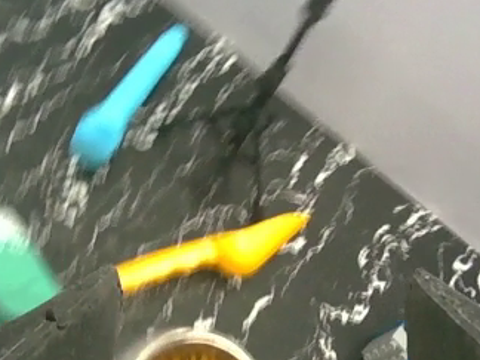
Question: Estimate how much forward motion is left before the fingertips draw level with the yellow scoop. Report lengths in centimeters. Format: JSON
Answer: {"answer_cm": 26.8}

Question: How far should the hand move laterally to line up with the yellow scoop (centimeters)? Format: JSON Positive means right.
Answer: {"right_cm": -2.5}

